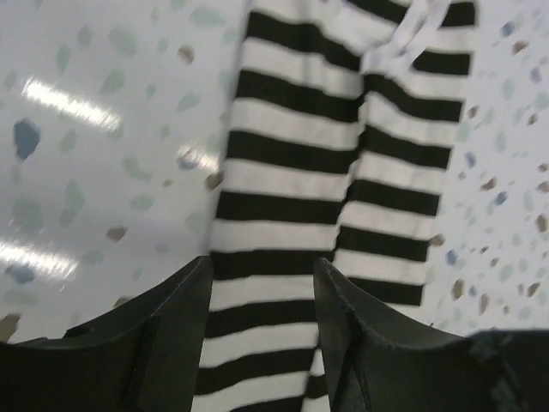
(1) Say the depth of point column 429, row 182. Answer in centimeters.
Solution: 28.6 centimeters
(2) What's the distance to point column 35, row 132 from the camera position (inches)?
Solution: 7.2 inches
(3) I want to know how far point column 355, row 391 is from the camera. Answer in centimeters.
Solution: 7.2 centimeters
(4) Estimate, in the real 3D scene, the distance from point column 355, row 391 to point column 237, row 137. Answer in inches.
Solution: 7.1 inches
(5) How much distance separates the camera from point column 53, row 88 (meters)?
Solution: 0.185 meters
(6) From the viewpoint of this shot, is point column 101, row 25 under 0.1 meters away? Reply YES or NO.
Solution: NO
